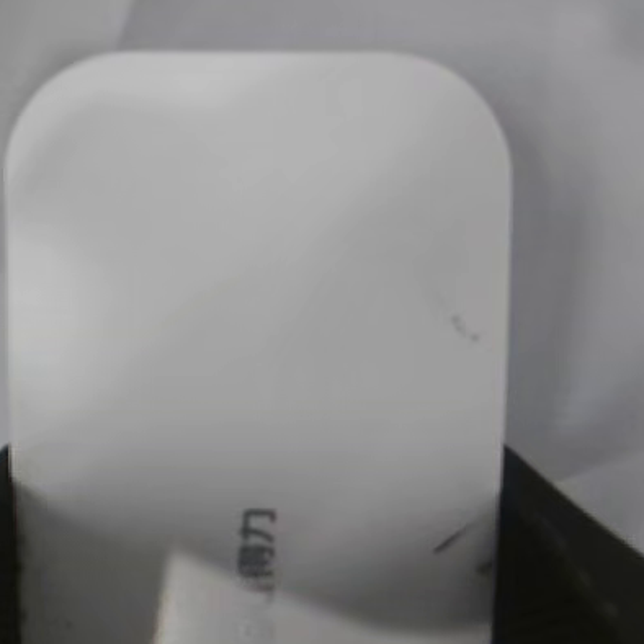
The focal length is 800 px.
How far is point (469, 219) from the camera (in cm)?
9.6
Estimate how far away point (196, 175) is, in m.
0.096
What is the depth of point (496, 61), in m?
0.127
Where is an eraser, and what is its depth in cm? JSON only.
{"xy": [257, 370], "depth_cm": 9.8}
